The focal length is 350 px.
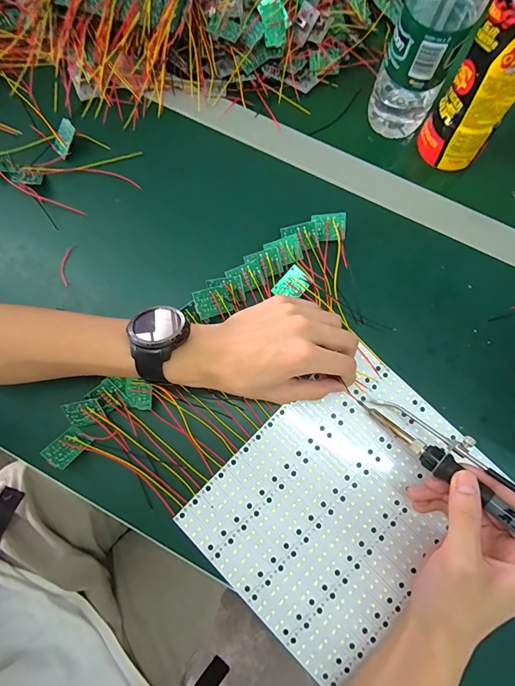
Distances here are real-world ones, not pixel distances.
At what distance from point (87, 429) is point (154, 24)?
426mm

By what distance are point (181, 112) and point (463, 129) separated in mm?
297

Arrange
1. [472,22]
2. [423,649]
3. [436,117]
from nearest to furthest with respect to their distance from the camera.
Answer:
[423,649] < [472,22] < [436,117]

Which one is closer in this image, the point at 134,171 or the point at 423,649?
the point at 423,649

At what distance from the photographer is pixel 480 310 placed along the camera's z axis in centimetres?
34.6

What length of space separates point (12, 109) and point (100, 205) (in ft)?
0.55

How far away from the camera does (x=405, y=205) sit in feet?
1.23

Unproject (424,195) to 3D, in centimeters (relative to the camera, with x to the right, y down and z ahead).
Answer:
(18.1, -16.0, 37.4)

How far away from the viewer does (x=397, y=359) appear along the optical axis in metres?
0.34

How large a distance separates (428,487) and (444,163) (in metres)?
0.34

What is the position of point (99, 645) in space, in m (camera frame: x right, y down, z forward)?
(-0.171, 0.329, 0.375)

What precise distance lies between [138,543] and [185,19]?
0.63 m

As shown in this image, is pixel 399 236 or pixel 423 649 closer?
pixel 423 649

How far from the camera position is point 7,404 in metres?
0.34

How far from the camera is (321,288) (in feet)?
1.13

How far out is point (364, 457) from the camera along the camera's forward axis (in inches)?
12.52

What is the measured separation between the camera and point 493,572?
0.24 meters

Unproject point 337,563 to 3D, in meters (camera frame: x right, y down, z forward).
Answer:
(0.069, 0.192, 0.300)

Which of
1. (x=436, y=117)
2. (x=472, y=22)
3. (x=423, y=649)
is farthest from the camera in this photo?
(x=436, y=117)

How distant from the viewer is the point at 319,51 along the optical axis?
40.7cm

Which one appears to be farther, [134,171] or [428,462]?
[134,171]

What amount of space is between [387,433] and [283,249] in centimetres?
20.2

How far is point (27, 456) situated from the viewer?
1.060ft
